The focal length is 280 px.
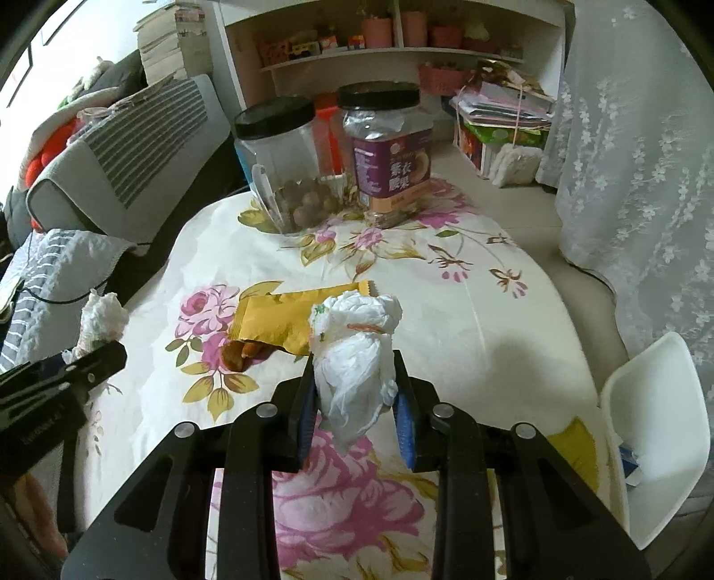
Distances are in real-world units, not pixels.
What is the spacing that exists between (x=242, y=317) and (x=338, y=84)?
1.038m

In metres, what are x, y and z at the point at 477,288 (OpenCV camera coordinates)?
(0.120, -0.002, 0.258)

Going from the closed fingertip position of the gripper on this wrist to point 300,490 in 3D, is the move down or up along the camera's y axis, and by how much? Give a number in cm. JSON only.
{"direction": "down", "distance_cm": 11.5}

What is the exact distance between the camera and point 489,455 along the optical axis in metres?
0.061

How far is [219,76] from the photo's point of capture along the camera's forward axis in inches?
27.51

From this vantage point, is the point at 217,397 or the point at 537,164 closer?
the point at 217,397

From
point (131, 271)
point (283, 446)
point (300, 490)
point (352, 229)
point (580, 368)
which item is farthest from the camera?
point (131, 271)

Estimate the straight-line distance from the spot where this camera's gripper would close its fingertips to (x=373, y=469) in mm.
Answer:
106

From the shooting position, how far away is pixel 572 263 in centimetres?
54.0

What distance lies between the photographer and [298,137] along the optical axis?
0.249m

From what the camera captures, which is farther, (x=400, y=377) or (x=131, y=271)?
(x=131, y=271)

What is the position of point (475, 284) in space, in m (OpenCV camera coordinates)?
(0.119, -0.007, 0.261)

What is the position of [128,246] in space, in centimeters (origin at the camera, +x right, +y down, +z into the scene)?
(-38.7, -7.7, 34.1)

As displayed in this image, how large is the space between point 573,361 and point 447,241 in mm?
191

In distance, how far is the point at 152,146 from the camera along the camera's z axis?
0.467 metres

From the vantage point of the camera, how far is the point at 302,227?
34.0cm

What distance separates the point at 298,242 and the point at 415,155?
0.563ft

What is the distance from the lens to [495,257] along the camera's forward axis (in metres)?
0.279

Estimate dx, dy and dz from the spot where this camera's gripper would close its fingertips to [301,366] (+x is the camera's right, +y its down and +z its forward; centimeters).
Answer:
(-5.0, 2.9, 10.4)

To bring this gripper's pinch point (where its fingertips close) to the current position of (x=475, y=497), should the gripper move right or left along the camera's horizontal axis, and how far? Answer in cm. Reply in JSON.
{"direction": "right", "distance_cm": 2.4}

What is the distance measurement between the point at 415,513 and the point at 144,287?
0.464 m

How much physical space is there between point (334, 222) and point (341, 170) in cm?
6.9

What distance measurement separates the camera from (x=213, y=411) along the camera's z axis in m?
0.211

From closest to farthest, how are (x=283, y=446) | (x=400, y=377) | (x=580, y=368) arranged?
1. (x=283, y=446)
2. (x=400, y=377)
3. (x=580, y=368)

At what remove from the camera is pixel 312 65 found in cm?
78.1

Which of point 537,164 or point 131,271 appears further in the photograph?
point 537,164

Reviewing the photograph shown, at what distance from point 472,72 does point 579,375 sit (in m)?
0.917
